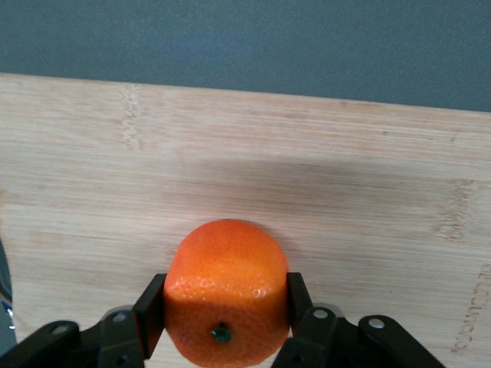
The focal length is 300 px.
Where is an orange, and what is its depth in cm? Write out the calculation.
Position in the image: (225, 303)
Edges: (163, 294), (286, 292)
Span in pixels = sqrt((286 - 163)^2 + (294 - 292)^2) = 123 px
True span ≈ 5.8 cm
Depth = focal length * true span / span in pixels = 300 * 5.8 / 123 = 14.1 cm
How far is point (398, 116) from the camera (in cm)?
15.2
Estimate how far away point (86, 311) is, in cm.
19.9
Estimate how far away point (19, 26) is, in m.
0.159
